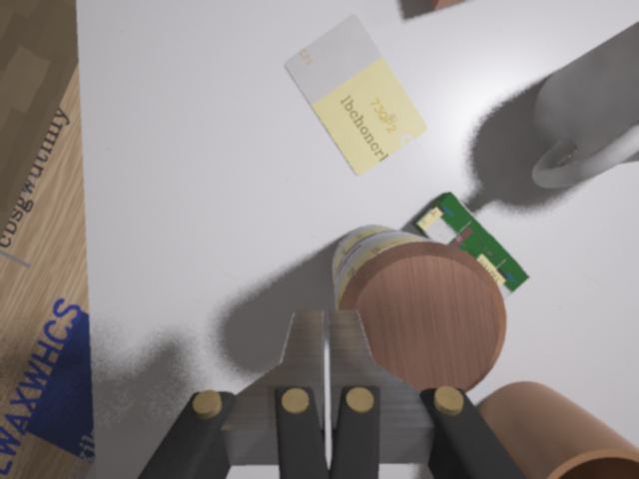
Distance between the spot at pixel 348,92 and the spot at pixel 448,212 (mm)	98
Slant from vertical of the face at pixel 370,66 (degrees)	90
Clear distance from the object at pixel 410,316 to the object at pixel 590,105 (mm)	68
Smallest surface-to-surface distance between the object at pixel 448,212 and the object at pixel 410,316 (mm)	10
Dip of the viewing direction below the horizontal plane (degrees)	85
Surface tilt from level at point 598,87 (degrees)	90
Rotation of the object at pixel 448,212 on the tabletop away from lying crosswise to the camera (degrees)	46
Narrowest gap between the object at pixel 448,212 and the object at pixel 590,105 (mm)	36
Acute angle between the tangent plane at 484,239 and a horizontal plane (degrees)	0
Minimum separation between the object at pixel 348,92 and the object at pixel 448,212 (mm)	39
